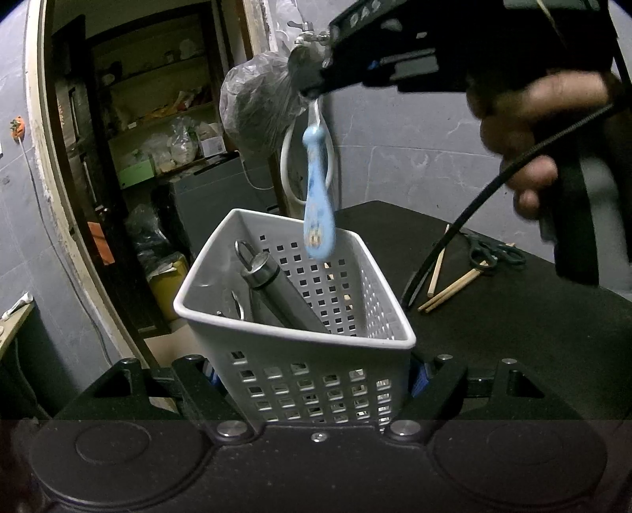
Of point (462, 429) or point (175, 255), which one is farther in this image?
point (175, 255)

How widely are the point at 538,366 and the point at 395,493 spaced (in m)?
0.28

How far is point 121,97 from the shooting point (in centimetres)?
135.3

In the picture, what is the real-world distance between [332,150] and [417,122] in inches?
12.96

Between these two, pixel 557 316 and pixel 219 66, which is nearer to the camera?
pixel 557 316

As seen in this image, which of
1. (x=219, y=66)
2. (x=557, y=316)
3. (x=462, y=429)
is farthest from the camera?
(x=219, y=66)

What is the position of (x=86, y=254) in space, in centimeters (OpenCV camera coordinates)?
(-72.5, -5.6, 70.7)

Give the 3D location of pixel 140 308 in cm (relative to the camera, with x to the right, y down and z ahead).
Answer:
(-105.0, 20.9, 149.9)

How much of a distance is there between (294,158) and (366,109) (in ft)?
0.99

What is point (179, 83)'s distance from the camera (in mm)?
1491

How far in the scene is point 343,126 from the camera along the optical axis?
29.41 inches

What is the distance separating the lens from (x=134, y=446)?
4.6 cm

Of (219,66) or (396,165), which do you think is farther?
(219,66)

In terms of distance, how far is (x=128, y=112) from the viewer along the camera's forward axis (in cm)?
142.0

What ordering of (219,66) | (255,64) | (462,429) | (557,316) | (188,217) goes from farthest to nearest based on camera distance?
(219,66) → (188,217) → (255,64) → (557,316) → (462,429)

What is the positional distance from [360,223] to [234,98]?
42.4 cm

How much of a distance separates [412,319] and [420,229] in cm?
27.2

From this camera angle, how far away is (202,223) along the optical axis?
116.2 cm

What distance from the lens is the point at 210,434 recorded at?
0.06 metres

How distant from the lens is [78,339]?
0.72 meters

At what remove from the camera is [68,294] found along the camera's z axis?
0.67 m

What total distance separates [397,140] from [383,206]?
0.557 ft

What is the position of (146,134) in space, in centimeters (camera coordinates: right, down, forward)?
(-115.3, -92.3, 156.0)
